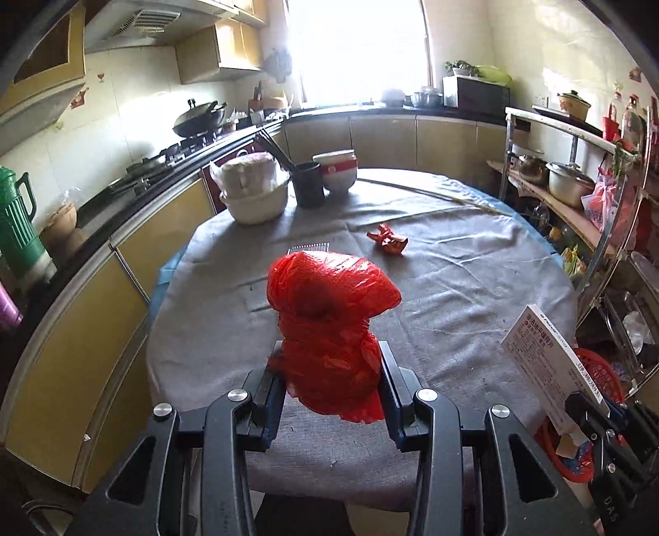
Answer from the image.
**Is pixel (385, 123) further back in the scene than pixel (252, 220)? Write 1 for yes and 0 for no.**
1

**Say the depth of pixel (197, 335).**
34.7 cm from the camera.

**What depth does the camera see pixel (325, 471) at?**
It's about 19.7 cm away.

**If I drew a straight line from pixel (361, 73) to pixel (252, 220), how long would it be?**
195.3 cm

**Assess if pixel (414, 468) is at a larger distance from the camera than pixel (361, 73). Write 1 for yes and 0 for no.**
0

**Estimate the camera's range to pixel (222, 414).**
Roughly 6.7 cm from the viewpoint.

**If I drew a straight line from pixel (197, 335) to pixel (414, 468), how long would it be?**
Best guess: 34.3 cm.

